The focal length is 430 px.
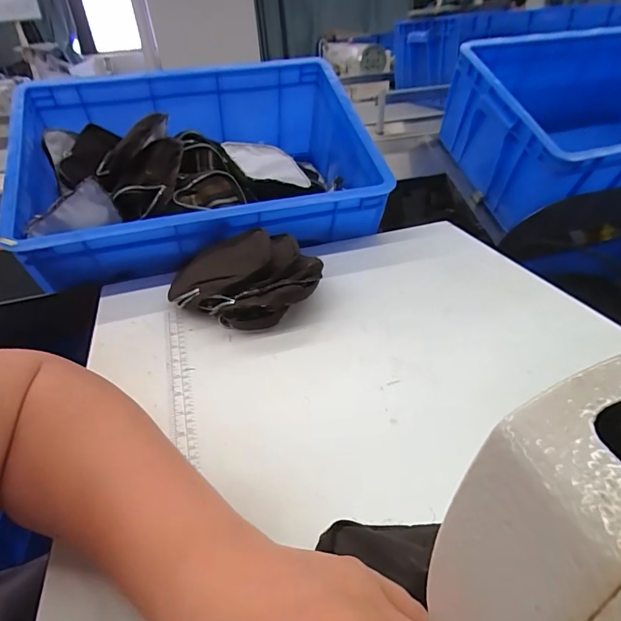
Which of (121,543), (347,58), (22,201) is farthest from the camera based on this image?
(347,58)

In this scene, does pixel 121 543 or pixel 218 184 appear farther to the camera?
pixel 218 184

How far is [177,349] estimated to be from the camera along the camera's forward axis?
0.45 m

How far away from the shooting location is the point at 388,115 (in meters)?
1.03

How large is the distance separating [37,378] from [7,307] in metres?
0.35

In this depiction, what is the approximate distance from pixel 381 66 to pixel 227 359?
6.111ft

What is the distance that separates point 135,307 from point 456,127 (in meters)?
0.77

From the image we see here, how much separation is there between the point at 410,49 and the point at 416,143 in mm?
440

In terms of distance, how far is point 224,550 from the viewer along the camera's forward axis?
0.672 feet

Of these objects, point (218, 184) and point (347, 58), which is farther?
point (347, 58)

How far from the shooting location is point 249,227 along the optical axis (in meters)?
0.58

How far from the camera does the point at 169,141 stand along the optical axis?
0.63 meters

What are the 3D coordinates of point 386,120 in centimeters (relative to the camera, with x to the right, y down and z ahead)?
(18.6, -46.3, 104.3)

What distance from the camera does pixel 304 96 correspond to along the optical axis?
0.79 metres

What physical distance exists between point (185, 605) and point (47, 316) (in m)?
0.51

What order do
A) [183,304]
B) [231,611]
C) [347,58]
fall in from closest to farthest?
1. [231,611]
2. [183,304]
3. [347,58]

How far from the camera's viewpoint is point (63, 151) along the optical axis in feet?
2.24

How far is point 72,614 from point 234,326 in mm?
276

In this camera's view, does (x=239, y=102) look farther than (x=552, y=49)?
No

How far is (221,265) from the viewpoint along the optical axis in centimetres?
51.0

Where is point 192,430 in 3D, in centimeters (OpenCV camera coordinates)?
(-10.0, 10.1, 36.0)

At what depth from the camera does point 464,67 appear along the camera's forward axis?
87.8cm

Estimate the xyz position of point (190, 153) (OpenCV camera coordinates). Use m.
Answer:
(-0.179, -0.234, 0.637)
